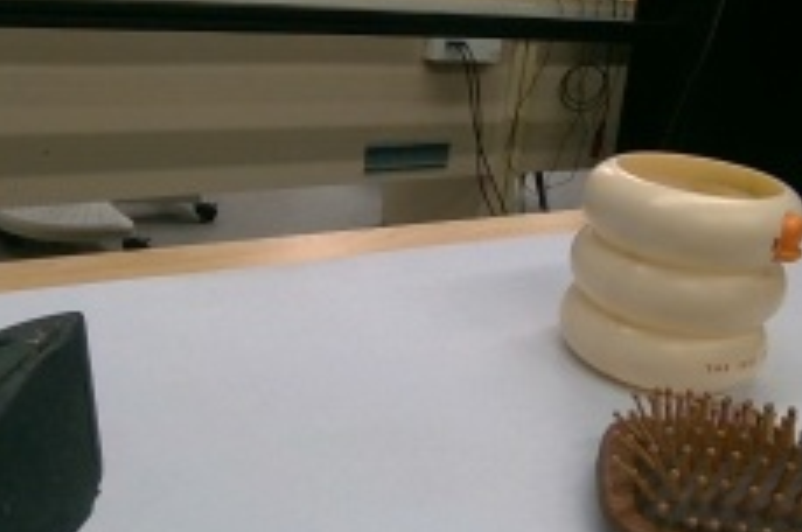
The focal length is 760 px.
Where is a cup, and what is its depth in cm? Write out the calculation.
Position in the image: (681, 271)
Endpoints: (573, 255), (784, 292)
Span in pixels = √((784 − 573)² + (292 − 255)²) = 214 px
True span ≈ 9.6 cm
Distance = focal length × true span ÷ span in pixels = 760 × 9.6 ÷ 214 = 34.1 cm
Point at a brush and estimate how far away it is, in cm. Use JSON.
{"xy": [723, 488], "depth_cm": 26.0}
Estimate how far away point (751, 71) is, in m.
1.524
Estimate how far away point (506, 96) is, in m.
1.747
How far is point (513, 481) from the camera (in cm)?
29.7
